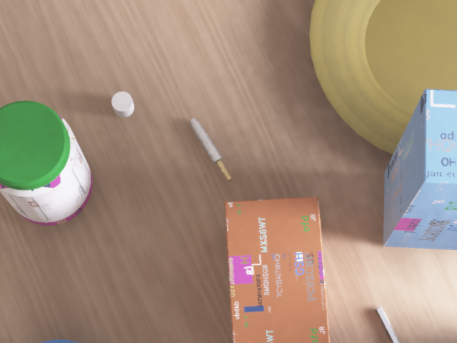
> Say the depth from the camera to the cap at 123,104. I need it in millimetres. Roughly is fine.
approx. 868mm
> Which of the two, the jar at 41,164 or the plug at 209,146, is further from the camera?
the plug
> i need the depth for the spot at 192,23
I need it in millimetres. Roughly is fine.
approx. 901mm
